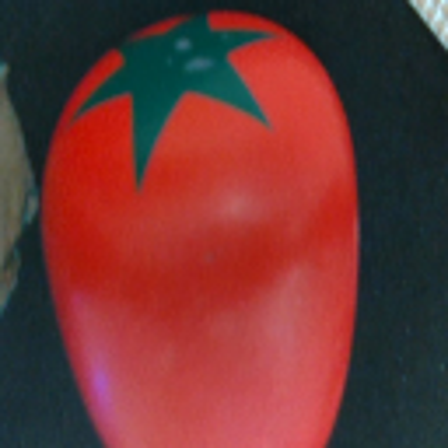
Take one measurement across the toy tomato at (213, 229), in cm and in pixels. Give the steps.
Real span ≈ 4.6 cm
Edges: (43, 229), (355, 229)
Span in pixels = 355 - 43 = 312 px
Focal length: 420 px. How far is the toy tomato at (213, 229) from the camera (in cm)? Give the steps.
Depth = focal length * real span / span in pixels = 420 * 4.6 / 312 = 6.2 cm
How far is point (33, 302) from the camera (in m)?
0.096
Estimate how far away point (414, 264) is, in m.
0.099
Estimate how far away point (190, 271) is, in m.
0.057
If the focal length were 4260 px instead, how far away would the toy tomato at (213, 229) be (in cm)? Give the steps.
Depth = focal length * real span / span in pixels = 4260 * 4.6 / 312 = 62.8 cm
